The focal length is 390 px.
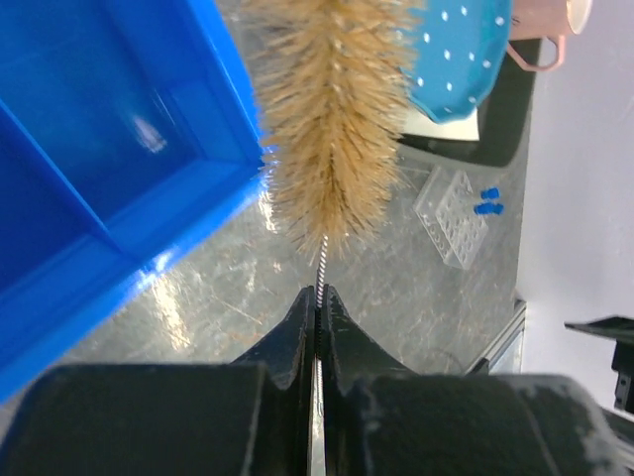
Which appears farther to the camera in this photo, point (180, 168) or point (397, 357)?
point (180, 168)

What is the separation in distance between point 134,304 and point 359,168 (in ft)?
0.719

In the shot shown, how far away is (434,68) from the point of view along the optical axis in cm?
35.7

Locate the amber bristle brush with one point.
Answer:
[331, 119]

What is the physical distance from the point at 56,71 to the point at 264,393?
23.1 centimetres

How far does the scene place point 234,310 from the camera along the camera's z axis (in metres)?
0.316

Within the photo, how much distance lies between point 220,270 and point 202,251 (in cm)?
2.3

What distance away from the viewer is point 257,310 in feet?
1.090

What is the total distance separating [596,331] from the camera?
39.1 centimetres

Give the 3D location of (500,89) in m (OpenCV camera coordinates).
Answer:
(0.238, -0.200, 0.516)

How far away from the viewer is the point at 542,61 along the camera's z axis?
0.670m

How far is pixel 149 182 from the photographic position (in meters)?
0.242

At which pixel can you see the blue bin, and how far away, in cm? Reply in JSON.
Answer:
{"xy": [119, 149], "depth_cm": 22.7}

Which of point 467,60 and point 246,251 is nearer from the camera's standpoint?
point 246,251

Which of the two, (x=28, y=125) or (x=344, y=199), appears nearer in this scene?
(x=344, y=199)

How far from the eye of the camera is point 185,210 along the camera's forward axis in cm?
20.2

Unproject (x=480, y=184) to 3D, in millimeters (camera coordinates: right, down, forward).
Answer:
(239, -82, 585)

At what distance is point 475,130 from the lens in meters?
0.455

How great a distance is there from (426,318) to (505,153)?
249mm
